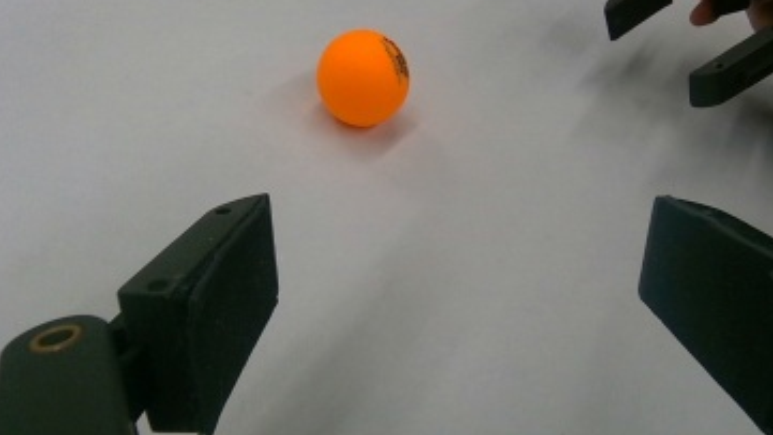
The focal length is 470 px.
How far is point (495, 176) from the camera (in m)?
0.216
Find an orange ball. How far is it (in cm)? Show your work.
Pixel: (362, 69)
Opposite edges: (362, 31), (362, 127)
Size in pixels = 127 - 31 = 96 px
Real size ~ 3.9 cm
Distance = focal length * real size / size in pixels = 470 * 3.9 / 96 = 19.1 cm
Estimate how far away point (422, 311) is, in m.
0.168
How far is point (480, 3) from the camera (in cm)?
30.7
